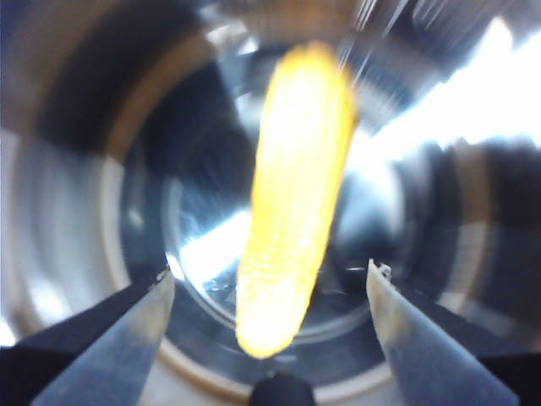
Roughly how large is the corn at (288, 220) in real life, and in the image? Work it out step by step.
Actual size ≈ 15.1 cm
Edges: (261, 358), (323, 44)
Size in the image = √((323 - 261)² + (358 - 44)²) = 320 px
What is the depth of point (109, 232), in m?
0.21
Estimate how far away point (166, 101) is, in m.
0.20
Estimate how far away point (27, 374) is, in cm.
6.1
